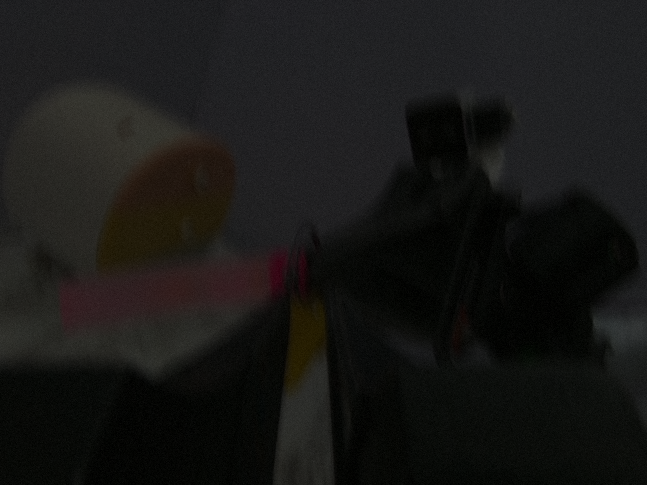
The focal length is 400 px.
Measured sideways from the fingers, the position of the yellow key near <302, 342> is 3 mm to the left.
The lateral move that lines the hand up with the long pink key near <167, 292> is 48 mm to the left.
